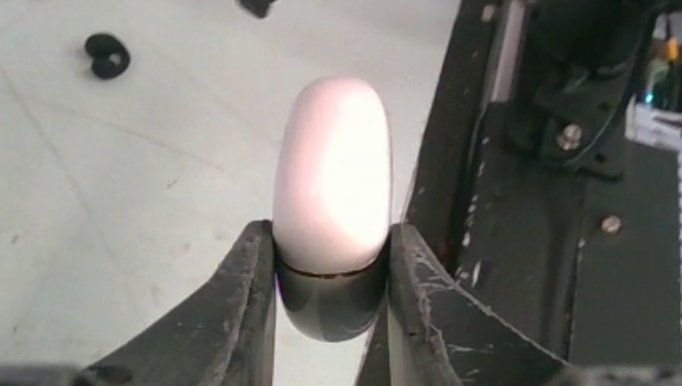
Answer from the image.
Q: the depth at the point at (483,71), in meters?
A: about 0.449 meters
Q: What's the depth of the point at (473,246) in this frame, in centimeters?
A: about 36.9 centimeters
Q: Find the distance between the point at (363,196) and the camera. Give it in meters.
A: about 0.129 meters
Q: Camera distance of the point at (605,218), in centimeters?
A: about 38.7 centimeters
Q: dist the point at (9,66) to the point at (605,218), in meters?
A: about 0.329 meters
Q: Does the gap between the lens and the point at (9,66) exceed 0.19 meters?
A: yes
